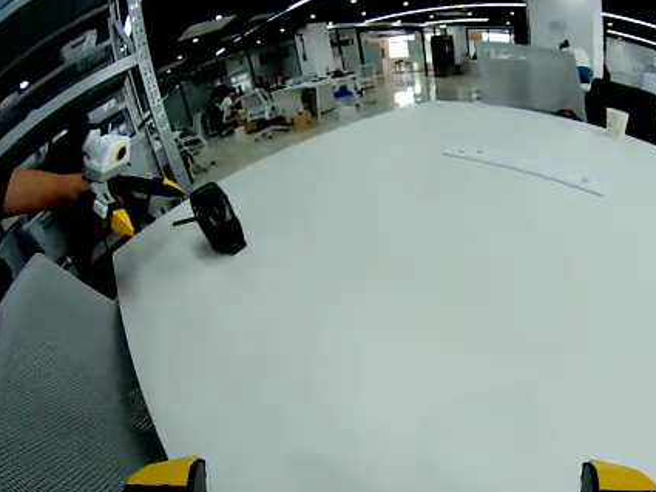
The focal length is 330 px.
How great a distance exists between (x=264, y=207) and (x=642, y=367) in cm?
50.7

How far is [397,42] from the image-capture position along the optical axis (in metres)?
5.411

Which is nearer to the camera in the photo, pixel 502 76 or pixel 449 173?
pixel 449 173

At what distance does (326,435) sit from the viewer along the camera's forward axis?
18.7 cm

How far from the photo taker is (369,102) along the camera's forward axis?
4.432m

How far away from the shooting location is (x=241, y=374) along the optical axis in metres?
0.250

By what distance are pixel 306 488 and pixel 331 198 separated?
14.70 inches

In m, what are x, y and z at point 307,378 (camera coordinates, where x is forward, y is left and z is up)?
(0.229, 0.017, -0.097)

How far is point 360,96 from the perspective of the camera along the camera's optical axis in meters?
4.742

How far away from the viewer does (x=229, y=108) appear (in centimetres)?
527.4

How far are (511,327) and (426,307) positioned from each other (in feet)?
0.234

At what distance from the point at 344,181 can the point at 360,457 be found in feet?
1.343

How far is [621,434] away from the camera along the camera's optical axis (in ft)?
0.376

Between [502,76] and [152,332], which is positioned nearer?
[152,332]

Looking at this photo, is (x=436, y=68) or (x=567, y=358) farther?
(x=436, y=68)

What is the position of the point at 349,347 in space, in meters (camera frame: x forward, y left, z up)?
(0.242, -0.015, -0.078)

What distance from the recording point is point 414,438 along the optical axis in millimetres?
169
